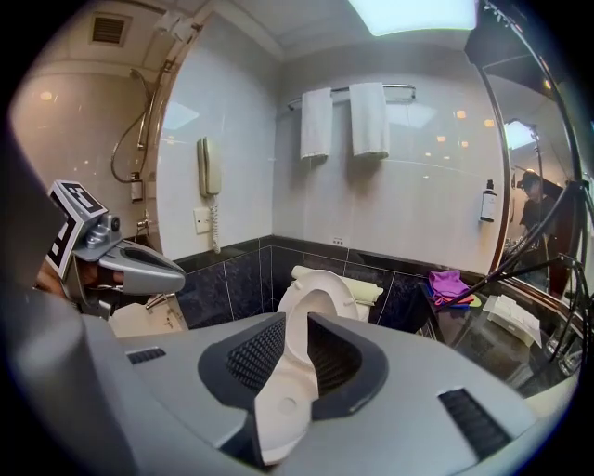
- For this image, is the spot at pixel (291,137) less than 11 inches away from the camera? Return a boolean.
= False
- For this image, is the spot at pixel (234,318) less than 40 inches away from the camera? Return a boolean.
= True
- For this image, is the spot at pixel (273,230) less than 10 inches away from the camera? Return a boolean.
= False
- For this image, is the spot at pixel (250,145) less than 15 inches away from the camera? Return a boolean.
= False
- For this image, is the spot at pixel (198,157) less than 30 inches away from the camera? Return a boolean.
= True
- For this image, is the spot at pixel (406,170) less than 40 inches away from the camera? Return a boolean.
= True
